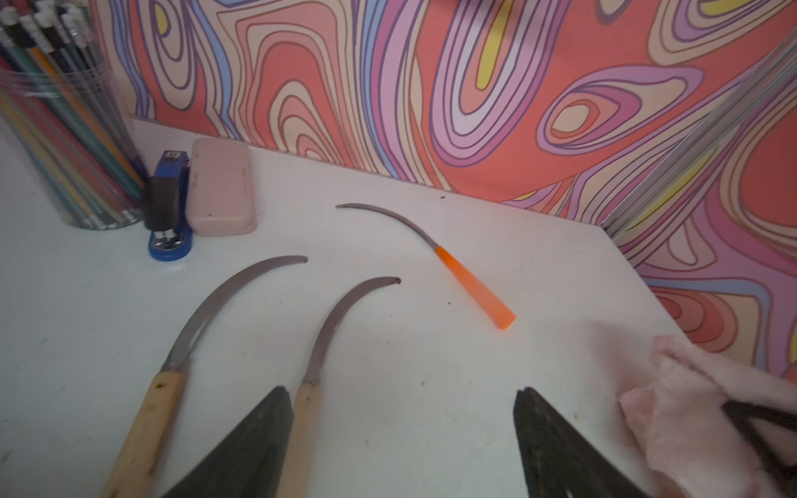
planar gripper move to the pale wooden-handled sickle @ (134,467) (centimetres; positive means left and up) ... (17, -11)
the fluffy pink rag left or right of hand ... right
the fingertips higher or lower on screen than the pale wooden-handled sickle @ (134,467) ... higher
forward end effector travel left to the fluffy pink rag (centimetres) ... 9
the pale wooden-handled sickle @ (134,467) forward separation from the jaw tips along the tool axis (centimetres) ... 4
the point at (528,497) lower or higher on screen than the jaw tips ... lower
